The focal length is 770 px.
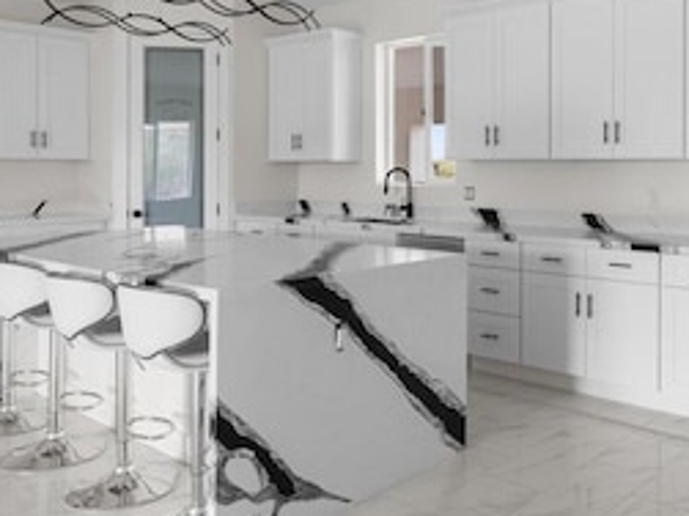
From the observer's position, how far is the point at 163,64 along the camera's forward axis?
6.90 meters

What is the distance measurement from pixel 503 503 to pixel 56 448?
2.07 metres

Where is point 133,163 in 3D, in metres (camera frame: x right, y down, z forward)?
(-1.66, -0.82, 6.92)

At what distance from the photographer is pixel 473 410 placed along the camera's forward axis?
4308 mm

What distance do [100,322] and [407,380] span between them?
1.28 meters

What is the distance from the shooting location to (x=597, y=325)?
4.27 meters

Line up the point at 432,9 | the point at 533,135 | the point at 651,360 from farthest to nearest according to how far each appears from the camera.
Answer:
the point at 432,9
the point at 533,135
the point at 651,360

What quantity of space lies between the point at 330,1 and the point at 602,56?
303 centimetres

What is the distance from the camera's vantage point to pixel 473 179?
227 inches

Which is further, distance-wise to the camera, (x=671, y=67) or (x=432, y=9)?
(x=432, y=9)

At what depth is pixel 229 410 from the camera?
2844mm

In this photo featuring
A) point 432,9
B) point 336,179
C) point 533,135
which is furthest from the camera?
point 336,179

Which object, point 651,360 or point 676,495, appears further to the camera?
point 651,360

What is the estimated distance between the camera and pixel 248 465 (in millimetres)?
2919

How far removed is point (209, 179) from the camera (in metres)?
7.05

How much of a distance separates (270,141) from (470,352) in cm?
306

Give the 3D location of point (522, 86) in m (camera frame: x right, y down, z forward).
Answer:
(1.20, -1.14, 4.91)

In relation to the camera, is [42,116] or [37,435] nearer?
[37,435]

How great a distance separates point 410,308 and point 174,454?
135cm

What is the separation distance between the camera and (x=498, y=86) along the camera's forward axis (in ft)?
16.7

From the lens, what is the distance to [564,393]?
453 centimetres

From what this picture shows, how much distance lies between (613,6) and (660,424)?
2.44 metres

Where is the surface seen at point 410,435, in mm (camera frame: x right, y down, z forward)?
(321, 765, 3482)
